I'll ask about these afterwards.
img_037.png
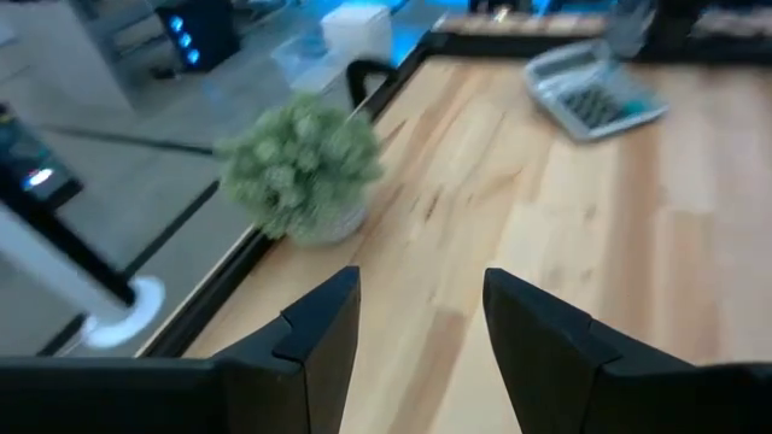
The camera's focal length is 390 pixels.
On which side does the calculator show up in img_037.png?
right
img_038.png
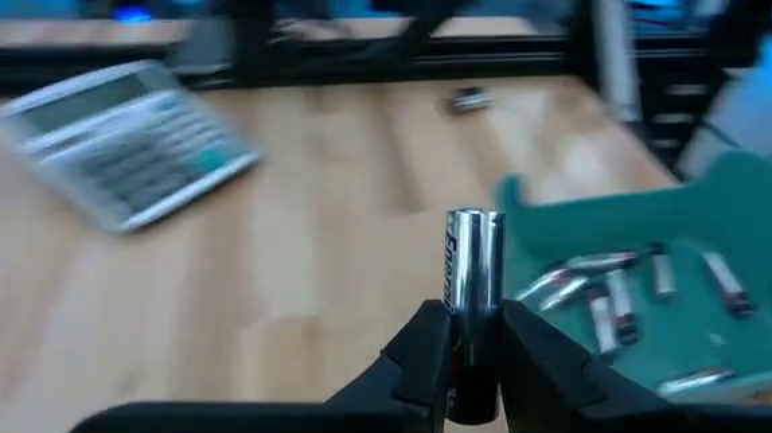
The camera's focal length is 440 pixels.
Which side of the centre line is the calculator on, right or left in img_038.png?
left
